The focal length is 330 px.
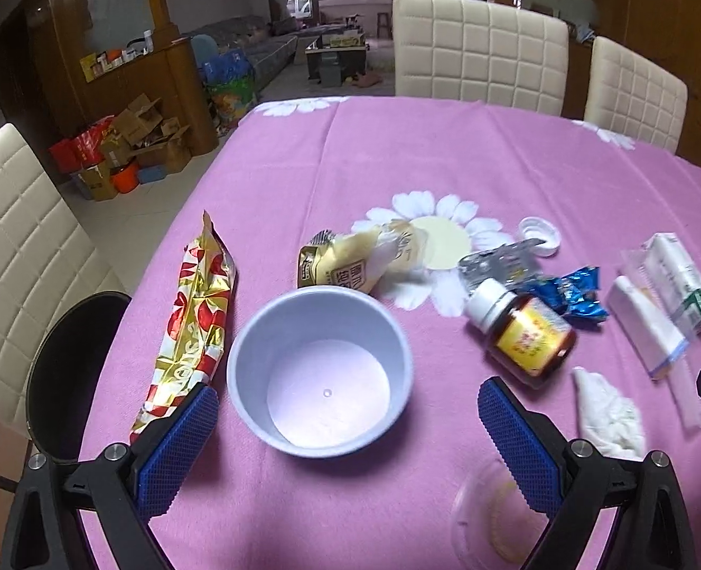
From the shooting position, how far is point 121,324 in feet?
0.733

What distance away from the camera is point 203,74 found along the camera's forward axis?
1882 millimetres

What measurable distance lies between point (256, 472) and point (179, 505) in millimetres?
56

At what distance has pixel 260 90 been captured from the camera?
277.4 cm

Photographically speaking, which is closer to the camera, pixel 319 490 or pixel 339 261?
pixel 319 490

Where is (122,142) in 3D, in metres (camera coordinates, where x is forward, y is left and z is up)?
(1.613, 1.510, 0.955)

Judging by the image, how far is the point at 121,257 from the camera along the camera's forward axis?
1.400m

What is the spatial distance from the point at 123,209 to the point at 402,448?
7.270ft

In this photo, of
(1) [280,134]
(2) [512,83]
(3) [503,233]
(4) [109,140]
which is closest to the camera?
(3) [503,233]

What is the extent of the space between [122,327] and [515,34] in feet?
2.614

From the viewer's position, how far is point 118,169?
1723 mm

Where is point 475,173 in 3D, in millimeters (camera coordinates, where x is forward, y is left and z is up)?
(318, -135, 120)

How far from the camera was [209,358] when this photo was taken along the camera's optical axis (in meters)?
0.175

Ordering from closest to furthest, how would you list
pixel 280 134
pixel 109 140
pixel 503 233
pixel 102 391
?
1. pixel 102 391
2. pixel 503 233
3. pixel 280 134
4. pixel 109 140

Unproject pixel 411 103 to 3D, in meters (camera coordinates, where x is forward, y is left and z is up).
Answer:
(0.453, -0.097, 0.288)

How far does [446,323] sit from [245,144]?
0.349 meters

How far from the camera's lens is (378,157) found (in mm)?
342

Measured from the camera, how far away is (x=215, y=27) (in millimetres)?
2847

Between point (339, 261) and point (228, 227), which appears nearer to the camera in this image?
point (339, 261)

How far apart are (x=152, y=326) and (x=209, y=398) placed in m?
0.153

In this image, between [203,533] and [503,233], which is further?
[503,233]

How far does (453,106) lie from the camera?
44.7 cm

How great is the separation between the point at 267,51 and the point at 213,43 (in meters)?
1.228
